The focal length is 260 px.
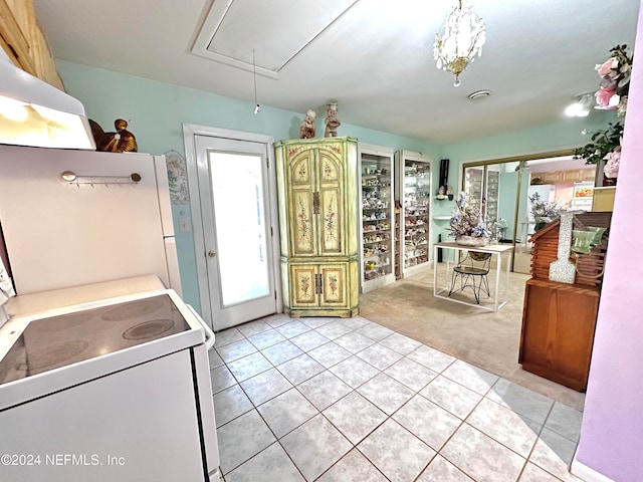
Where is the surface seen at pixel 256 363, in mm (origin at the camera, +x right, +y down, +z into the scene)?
(-546, 1028, 2162)

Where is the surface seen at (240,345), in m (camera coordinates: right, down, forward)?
(-0.77, 1.00, 2.44)

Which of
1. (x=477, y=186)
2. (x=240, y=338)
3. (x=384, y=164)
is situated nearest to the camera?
(x=240, y=338)

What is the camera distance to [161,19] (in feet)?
4.90

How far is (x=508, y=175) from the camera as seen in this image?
221 inches

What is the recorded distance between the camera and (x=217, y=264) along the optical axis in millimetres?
2668

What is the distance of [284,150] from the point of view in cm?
278

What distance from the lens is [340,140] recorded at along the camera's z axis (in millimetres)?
2721

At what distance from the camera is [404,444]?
55.2 inches

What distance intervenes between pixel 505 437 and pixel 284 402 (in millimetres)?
1303

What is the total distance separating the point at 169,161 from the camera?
2.30 m

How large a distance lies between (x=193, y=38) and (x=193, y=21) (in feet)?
0.51

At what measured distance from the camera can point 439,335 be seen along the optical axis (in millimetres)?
2516

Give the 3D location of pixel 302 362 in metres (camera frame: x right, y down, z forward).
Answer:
(-0.16, 1.01, 2.15)

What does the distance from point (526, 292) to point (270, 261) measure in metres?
2.39

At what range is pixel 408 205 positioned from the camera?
15.1ft

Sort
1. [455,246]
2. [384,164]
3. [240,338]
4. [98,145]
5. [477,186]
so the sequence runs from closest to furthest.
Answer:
[98,145] → [240,338] → [455,246] → [384,164] → [477,186]

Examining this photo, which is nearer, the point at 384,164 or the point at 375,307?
the point at 375,307

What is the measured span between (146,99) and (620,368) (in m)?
3.40

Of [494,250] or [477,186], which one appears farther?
[477,186]

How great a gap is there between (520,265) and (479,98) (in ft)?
10.9

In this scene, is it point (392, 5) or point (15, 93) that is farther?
point (392, 5)

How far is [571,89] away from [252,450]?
4.11m
